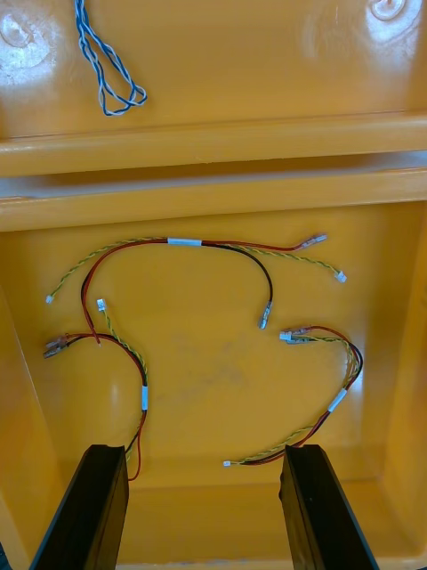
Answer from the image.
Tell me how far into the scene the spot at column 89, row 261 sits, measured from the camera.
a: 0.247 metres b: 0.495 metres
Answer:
a
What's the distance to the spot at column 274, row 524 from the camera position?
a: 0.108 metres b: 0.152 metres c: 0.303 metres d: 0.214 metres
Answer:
c
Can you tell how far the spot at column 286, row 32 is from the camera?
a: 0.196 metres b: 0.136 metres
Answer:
a
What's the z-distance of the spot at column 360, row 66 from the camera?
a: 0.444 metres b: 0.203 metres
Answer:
b
